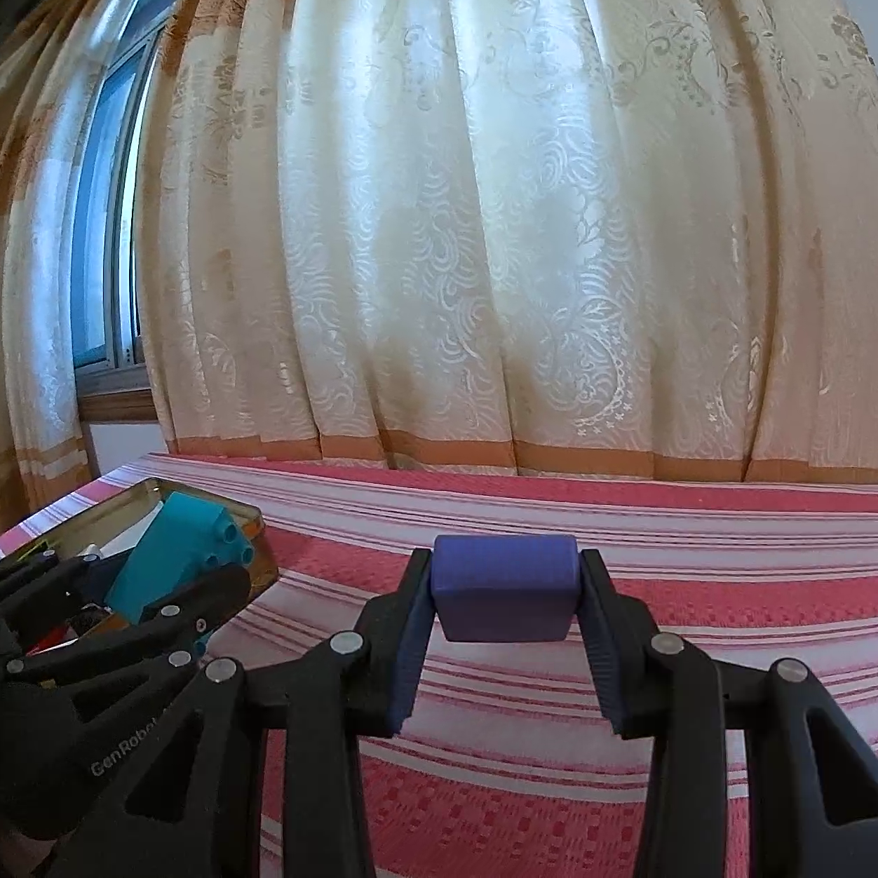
In the picture, does the path from the striped cloth at (x=507, y=775) to the purple block at (x=496, y=588) go down or up?
up
Is the measured width of the purple block at (x=496, y=588) above 2 cm?
yes
